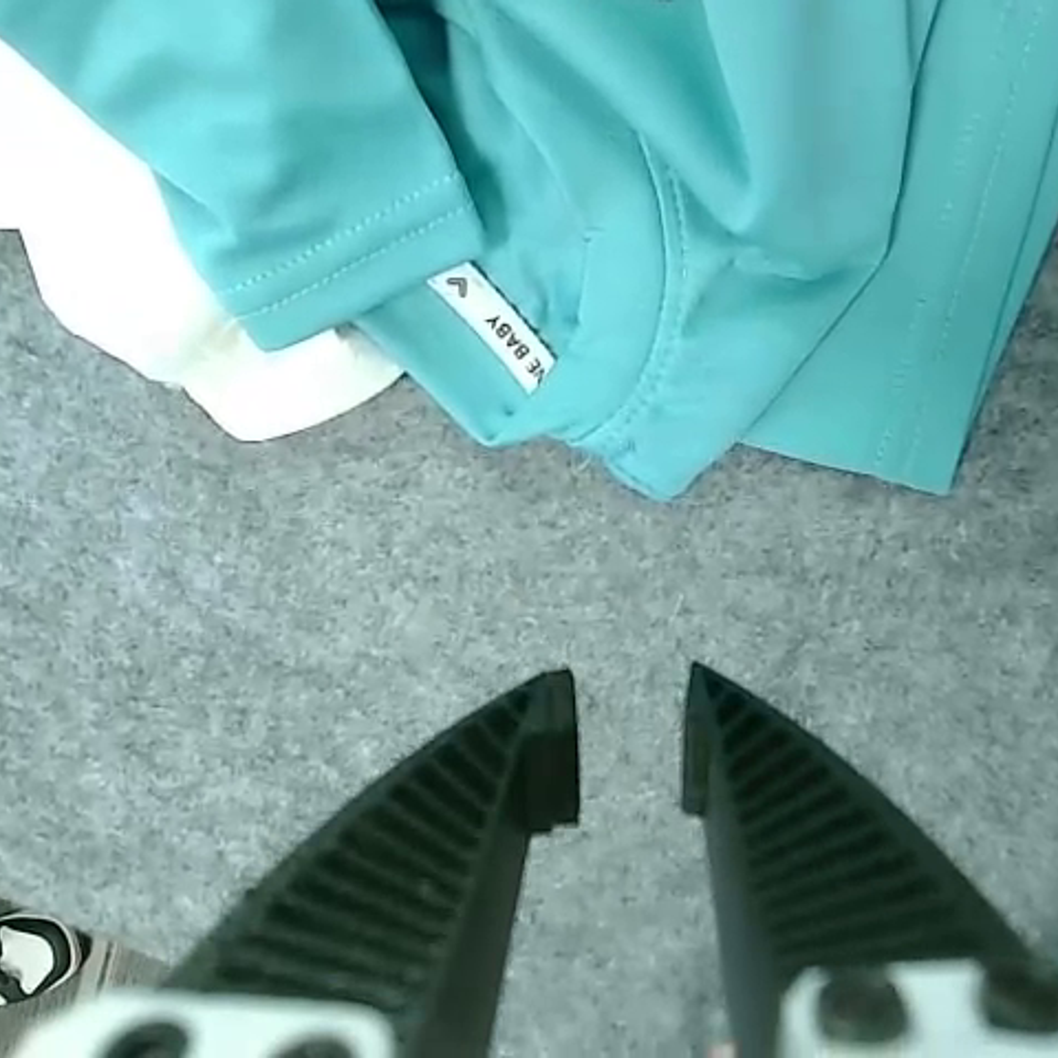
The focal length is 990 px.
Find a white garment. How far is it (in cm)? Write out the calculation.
Location: (265, 389)
Edges: (58, 320), (160, 196)
Apparent size = √((160 − 58)² + (320 − 196)²) = 161 px
Actual size ≈ 3.5 cm
Depth = focal length × actual size / apparent size = 990 × 3.5 / 161 = 21.5 cm
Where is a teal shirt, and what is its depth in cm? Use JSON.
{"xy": [770, 199], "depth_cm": 19.5}
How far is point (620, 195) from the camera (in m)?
0.21
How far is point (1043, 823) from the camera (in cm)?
23.6
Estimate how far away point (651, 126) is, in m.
0.19
